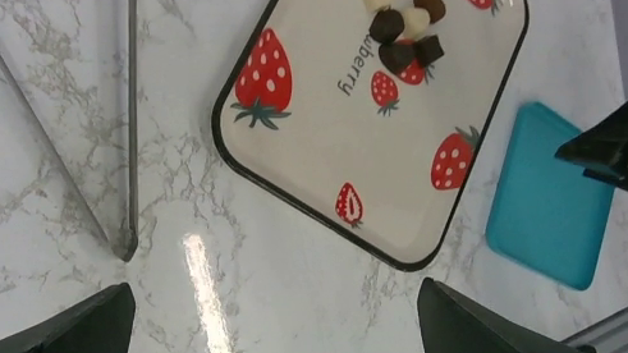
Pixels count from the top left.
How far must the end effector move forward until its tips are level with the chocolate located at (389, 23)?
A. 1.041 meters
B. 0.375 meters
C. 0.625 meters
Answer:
B
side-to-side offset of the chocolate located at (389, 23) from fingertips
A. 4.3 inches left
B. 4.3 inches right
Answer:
B
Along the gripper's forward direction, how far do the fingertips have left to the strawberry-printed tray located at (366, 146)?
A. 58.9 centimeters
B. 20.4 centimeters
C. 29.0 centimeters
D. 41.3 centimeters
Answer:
C
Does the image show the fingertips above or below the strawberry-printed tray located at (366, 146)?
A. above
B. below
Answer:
B
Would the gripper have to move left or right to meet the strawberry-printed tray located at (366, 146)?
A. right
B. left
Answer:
A
